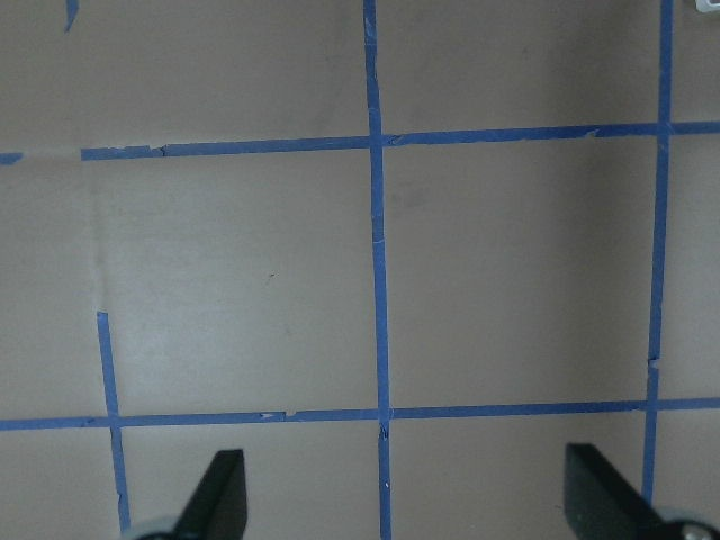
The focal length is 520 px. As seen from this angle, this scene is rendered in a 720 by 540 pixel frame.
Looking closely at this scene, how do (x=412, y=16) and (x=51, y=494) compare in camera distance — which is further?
(x=51, y=494)

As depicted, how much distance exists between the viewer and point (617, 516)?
11.4cm

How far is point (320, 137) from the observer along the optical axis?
1.422ft

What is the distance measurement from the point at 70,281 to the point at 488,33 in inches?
16.24

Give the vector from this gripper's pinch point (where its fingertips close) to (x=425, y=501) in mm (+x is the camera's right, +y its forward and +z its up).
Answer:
(43, 318, -156)

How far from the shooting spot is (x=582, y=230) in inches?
17.34

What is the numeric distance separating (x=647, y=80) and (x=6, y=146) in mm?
538

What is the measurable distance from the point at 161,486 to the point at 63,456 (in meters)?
0.09

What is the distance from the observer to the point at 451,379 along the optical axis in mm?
461

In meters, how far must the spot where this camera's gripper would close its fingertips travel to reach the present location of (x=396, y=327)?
0.30

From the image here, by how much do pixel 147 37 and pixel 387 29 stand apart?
19.6cm

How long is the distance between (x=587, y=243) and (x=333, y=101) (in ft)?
0.80

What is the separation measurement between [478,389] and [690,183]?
249 mm

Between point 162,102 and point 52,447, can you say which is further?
point 52,447

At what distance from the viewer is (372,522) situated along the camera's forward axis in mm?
481

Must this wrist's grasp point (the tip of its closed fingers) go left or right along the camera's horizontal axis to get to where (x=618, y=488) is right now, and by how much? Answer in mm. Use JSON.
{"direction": "right", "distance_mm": 47}

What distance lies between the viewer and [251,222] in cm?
44.4

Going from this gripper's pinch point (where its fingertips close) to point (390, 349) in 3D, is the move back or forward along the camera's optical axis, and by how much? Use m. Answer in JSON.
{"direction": "forward", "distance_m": 0.298}

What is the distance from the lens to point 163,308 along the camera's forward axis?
0.46m

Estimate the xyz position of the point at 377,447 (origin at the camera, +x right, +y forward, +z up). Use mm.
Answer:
(10, 471, -164)

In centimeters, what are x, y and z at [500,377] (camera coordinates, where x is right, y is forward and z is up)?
(11.8, 46.0, -9.8)

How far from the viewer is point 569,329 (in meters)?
0.45

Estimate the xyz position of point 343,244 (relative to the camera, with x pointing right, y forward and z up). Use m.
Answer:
(-0.020, 0.446, 0.019)

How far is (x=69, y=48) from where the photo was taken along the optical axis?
427mm

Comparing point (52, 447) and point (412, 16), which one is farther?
point (52, 447)
